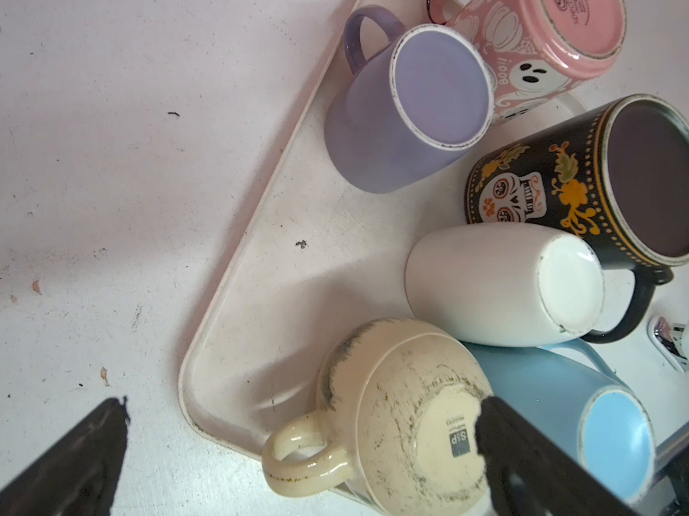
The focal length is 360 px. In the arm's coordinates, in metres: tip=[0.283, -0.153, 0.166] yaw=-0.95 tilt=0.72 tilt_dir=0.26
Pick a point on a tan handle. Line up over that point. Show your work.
Tan handle: at (307, 475)
Going straight down, the gripper lands at: (228, 347)
Gap right in the image ≈ 0.034 m
Gap up in the image ≈ -0.052 m
Image right, in the arm's axes = (cos(yaw), sin(yaw)) = (cos(-0.95), sin(-0.95)) = (0.582, -0.813)
Image up, in the arm's axes = (-sin(yaw), cos(yaw)) = (0.813, 0.582)
Move = gap right × image right + gap up × image up = 0.034 × (0.582, -0.813) + (-0.052) × (0.813, 0.582) = (-0.022, -0.058) m
New position = tip + move = (0.283, -0.153) + (-0.022, -0.058) = (0.261, -0.211) m
Length of the move = √((-0.022)² + (-0.058)²) = 0.062 m
Lined up before the move (within 0.02 m)? 0.062 ≥ 0.02, so no
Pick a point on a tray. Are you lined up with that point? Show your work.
Tray: at (311, 279)
Going straight down, the gripper lands at: (228, 347)
Gap right in the image ≈ 0.058 m
Gap up in the image ≈ 0.041 m
Image right, in the arm's axes = (cos(yaw), sin(yaw)) = (cos(-0.95), sin(-0.95)) = (0.582, -0.813)
Image up, in the arm's axes = (-sin(yaw), cos(yaw)) = (0.813, 0.582)
Move = gap right × image right + gap up × image up = 0.058 × (0.582, -0.813) + 0.041 × (0.813, 0.582) = (0.067, -0.023) m
New position = tip + move = (0.283, -0.153) + (0.067, -0.023) = (0.350, -0.176) m
Length of the move = √(0.067² + (-0.023)²) = 0.071 m
Lined up (within 0.02 m)? 0.071 ≥ 0.02, so no
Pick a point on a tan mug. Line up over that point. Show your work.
Tan mug: at (404, 388)
Going straight down, the gripper lands at: (228, 347)
Gap right in the image ≈ 0.078 m
Gap up in the image ≈ -0.013 m
Image right, in the arm's axes = (cos(yaw), sin(yaw)) = (cos(-0.95), sin(-0.95)) = (0.582, -0.813)
Image up, in the arm's axes = (-sin(yaw), cos(yaw)) = (0.813, 0.582)
Move = gap right × image right + gap up × image up = 0.078 × (0.582, -0.813) + (-0.013) × (0.813, 0.582) = (0.035, -0.071) m
New position = tip + move = (0.283, -0.153) + (0.035, -0.071) = (0.318, -0.224) m
Length of the move = √(0.035² + (-0.071)²) = 0.079 m
Lined up before the move (within 0.02 m)? 0.079 ≥ 0.02, so no
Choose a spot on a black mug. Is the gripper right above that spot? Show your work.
Black mug: at (609, 178)
Going straight down, the gripper lands at: (228, 347)
Gap right in the image ≈ 0.200 m
Gap up in the image ≈ 0.091 m
Image right, in the arm's axes = (cos(yaw), sin(yaw)) = (cos(-0.95), sin(-0.95)) = (0.582, -0.813)
Image up, in the arm's axes = (-sin(yaw), cos(yaw)) = (0.813, 0.582)
Move = gap right × image right + gap up × image up = 0.200 × (0.582, -0.813) + 0.091 × (0.813, 0.582) = (0.190, -0.110) m
New position = tip + move = (0.283, -0.153) + (0.190, -0.110) = (0.473, -0.263) m
Length of the move = √(0.190² + (-0.110)²) = 0.220 m
Lined up (within 0.02 m)? 0.220 ≥ 0.02, so no
